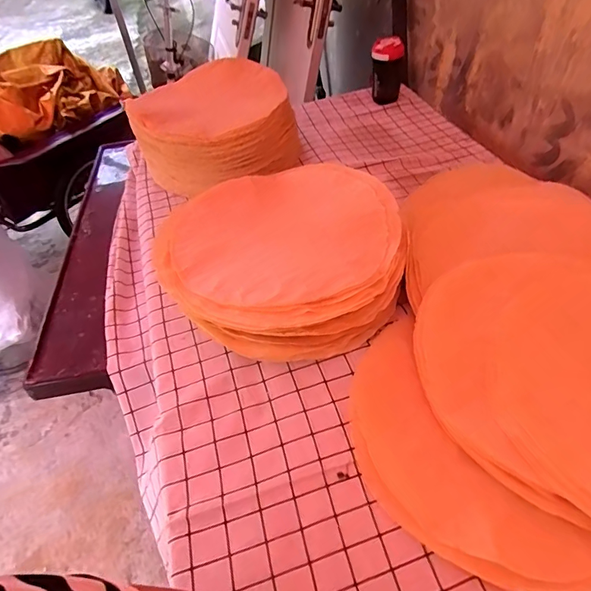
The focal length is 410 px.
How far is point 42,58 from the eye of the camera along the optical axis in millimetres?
1706

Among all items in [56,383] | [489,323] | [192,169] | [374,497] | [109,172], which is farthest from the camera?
[109,172]

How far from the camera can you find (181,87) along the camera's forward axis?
3.192 ft

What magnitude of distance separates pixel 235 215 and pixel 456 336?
0.40 metres

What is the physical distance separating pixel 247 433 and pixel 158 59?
1838 mm

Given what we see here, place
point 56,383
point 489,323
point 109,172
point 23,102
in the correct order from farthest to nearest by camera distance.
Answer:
point 23,102 → point 109,172 → point 56,383 → point 489,323

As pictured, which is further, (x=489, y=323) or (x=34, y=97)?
(x=34, y=97)

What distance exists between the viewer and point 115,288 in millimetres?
790

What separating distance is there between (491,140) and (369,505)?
39.31 inches

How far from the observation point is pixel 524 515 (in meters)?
0.45

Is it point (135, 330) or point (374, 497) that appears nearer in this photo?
point (374, 497)

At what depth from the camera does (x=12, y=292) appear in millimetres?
1496

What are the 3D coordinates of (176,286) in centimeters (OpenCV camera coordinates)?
(-18.2, -1.3, 62.9)

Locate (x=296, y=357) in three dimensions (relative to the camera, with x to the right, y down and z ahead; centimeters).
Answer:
(0.2, 8.9, 59.5)

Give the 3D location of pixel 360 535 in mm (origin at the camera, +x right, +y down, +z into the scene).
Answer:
(73, 272, 464)

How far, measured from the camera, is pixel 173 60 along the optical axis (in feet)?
5.75

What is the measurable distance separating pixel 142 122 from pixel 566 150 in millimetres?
896

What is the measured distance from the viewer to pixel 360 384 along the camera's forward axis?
1.885 ft

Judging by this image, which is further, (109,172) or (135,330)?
(109,172)

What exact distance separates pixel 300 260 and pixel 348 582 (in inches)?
16.38

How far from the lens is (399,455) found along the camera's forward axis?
509mm

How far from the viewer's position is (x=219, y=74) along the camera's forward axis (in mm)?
975

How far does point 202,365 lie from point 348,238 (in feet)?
1.00
